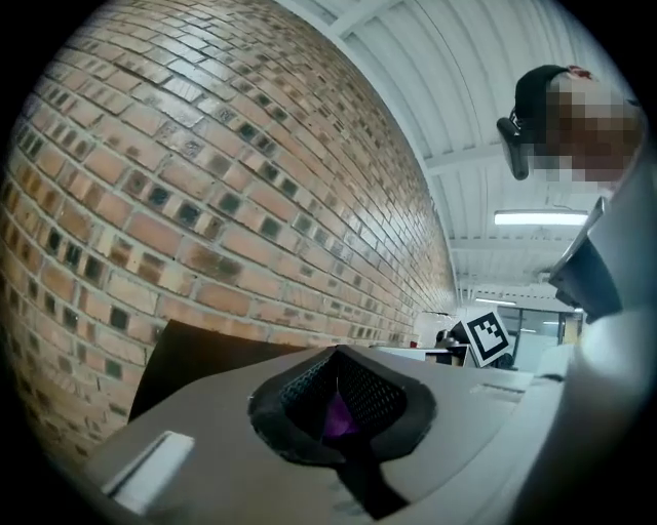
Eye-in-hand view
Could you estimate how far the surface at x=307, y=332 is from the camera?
About 42.9 cm
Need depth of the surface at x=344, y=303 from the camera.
About 52.7 cm
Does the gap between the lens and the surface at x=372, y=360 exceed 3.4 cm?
Yes
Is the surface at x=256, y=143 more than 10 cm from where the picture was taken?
Yes
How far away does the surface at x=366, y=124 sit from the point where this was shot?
About 59.2 cm
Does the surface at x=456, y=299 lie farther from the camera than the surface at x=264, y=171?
Yes
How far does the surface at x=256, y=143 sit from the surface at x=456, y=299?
About 500.3 cm
